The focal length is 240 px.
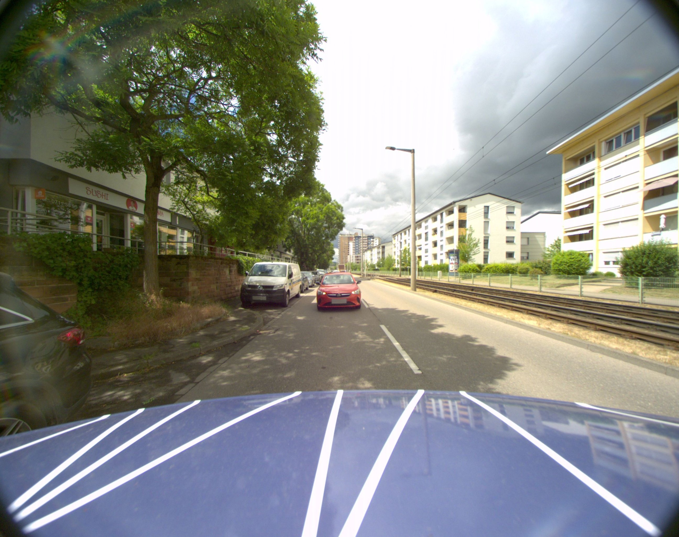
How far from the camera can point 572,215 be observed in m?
26.5

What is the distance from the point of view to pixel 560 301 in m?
12.1

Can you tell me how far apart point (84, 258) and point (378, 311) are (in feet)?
26.8

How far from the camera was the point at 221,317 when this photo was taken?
6987 mm

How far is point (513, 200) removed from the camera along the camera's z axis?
42738 millimetres

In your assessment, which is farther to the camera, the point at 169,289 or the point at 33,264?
the point at 169,289

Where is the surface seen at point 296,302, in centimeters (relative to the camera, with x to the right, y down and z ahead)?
(-233, 162, 1249)

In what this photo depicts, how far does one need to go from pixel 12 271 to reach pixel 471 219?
4902 cm

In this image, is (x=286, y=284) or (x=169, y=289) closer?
(x=169, y=289)

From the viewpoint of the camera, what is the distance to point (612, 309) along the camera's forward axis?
32.2 ft

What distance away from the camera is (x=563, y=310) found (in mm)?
9802

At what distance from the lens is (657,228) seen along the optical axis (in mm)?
19023

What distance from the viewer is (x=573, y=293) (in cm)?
1447

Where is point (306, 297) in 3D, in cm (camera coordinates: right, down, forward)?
(-209, 160, 1464)

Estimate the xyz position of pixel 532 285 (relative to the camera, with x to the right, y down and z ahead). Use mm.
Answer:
(15354, 1153, 19070)

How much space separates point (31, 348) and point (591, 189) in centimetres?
3570

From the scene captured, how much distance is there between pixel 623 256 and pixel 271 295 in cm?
1962

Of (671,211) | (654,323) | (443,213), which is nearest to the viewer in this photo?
(654,323)

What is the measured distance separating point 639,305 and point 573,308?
2.88 m

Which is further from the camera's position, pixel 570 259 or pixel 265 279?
pixel 570 259

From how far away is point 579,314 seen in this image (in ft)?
27.6

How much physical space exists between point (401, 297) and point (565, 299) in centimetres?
865

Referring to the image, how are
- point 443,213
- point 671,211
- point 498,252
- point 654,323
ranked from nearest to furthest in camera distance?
point 654,323
point 671,211
point 498,252
point 443,213
